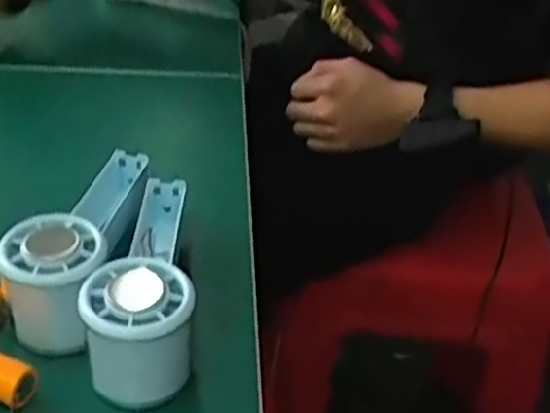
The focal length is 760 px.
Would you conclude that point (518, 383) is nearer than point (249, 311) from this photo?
No

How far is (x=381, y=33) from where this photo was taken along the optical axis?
714mm

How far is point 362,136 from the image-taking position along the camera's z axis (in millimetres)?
811

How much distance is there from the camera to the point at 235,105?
0.658 meters

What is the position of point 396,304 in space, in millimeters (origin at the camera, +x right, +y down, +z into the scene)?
(133, 107, 832)

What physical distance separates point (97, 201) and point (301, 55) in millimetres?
447

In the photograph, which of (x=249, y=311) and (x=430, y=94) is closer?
(x=249, y=311)

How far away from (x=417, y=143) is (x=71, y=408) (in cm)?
47.6

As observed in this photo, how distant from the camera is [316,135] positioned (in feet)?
2.424

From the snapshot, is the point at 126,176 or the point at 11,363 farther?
the point at 126,176

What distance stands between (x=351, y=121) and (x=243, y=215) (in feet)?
0.944

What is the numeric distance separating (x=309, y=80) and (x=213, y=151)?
16.2 centimetres

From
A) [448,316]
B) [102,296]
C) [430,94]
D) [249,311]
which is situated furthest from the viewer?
[448,316]

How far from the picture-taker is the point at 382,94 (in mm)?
729

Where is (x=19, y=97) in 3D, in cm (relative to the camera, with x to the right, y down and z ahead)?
(-22.4, -9.5, 65.7)

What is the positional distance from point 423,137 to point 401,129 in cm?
2.4

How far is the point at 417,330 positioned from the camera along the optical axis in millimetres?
851

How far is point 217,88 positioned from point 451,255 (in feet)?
1.035

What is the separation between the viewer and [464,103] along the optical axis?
0.704 m

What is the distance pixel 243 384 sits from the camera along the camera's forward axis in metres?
0.414

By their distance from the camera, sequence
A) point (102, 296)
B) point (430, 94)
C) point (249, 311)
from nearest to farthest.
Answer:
point (102, 296) < point (249, 311) < point (430, 94)

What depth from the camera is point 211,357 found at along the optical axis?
0.422 metres

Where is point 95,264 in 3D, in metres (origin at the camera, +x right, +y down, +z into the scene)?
(-0.095, 0.031, 0.399)
